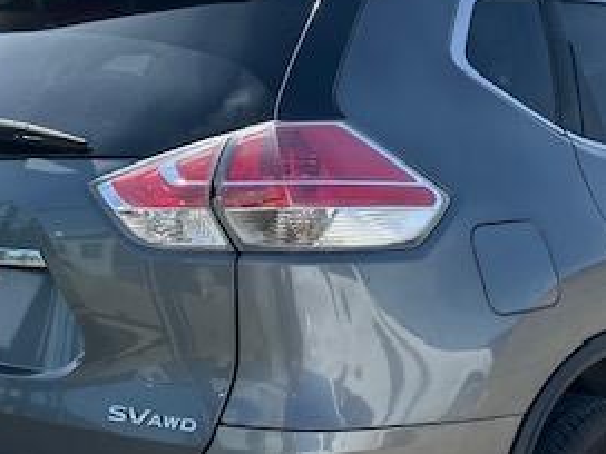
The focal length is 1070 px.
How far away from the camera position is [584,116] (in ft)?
8.62

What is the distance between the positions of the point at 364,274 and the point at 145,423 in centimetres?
49

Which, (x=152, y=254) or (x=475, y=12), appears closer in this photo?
(x=152, y=254)

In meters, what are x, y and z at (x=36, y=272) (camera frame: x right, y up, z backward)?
(-0.54, -0.09, -2.18)

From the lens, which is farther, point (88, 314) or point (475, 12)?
point (475, 12)

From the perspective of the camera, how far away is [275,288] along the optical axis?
1.92 m

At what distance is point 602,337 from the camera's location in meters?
2.40

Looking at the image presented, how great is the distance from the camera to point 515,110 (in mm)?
2377

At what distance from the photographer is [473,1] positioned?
2.46m

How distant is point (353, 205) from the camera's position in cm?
199

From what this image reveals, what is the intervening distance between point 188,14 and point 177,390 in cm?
85

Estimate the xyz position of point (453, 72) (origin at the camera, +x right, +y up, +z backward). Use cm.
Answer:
(32, 33, -228)

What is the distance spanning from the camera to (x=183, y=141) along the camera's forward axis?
2.07 m

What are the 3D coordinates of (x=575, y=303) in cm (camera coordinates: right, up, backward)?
(59, -17, -230)

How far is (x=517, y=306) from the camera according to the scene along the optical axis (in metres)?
2.15

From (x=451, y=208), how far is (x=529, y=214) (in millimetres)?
246

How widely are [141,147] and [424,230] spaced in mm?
575

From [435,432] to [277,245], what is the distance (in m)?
0.47

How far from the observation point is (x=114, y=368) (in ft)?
6.73

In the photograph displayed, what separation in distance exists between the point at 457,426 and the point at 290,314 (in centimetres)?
42
